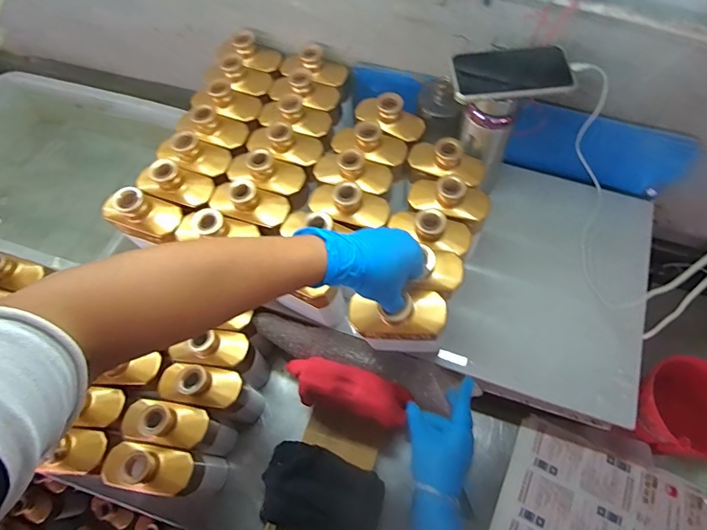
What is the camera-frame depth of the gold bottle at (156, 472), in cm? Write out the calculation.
Edge pixels: (104, 460), (225, 482)
Actual size across the line of sight ≈ 17.3 cm
Size in the image = sqrt((225 - 104)^2 + (482 - 460)^2) = 123 px
Focal length ≈ 420 px
Distance = focal length * actual size / size in the image = 420 * 17.3 / 123 = 59.1 cm
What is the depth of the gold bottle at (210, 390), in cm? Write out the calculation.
Edge pixels: (161, 375), (264, 408)
Actual size across the line of sight ≈ 16.5 cm
Size in the image = sqrt((264 - 161)^2 + (408 - 375)^2) = 108 px
Distance = focal length * actual size / size in the image = 420 * 16.5 / 108 = 64.2 cm
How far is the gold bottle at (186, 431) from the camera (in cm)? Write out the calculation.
Edge pixels: (123, 416), (237, 437)
Actual size across the line of sight ≈ 16.9 cm
Size in the image = sqrt((237 - 123)^2 + (437 - 416)^2) = 116 px
Distance = focal length * actual size / size in the image = 420 * 16.9 / 116 = 61.2 cm
